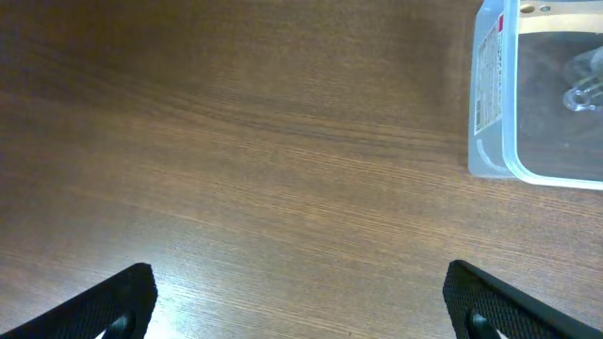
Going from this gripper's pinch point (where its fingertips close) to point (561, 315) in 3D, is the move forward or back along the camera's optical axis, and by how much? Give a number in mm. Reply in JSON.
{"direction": "back", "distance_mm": 34}

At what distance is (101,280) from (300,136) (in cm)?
26.6

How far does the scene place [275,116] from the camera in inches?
12.52

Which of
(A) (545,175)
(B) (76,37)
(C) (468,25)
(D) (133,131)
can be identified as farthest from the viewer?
(B) (76,37)

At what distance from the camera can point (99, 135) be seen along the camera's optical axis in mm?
349

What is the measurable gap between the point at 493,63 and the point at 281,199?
0.212m

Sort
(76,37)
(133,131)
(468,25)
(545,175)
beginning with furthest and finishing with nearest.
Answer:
1. (76,37)
2. (133,131)
3. (468,25)
4. (545,175)

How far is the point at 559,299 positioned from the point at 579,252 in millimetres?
45

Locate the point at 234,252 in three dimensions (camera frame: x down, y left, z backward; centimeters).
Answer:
(8.4, 6.9, -31.0)

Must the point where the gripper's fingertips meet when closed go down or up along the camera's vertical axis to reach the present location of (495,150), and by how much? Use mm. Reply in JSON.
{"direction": "up", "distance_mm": 48}

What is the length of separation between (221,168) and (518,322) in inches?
11.41

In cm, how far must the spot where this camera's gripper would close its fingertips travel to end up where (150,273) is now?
4.6

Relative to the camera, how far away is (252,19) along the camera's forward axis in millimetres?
334

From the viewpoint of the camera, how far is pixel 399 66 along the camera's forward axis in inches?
11.96

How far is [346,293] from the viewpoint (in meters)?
0.289

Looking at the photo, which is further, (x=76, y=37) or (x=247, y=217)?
(x=76, y=37)

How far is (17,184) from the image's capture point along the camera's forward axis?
35.9 centimetres

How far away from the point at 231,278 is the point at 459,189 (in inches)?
9.33

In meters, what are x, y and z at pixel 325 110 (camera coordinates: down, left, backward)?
(-0.060, -0.024, -0.310)

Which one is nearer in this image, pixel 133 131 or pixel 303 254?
pixel 303 254

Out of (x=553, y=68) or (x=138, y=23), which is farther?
(x=138, y=23)

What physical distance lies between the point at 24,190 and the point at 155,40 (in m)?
0.235

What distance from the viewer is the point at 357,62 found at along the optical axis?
311mm

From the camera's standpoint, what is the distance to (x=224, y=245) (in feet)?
1.024

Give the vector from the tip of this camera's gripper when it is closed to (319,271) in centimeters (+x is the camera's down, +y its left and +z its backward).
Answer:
(6.4, -1.8, -20.0)

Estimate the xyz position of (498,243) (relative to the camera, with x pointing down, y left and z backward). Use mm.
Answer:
(66, -177, -273)

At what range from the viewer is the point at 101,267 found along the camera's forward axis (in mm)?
331
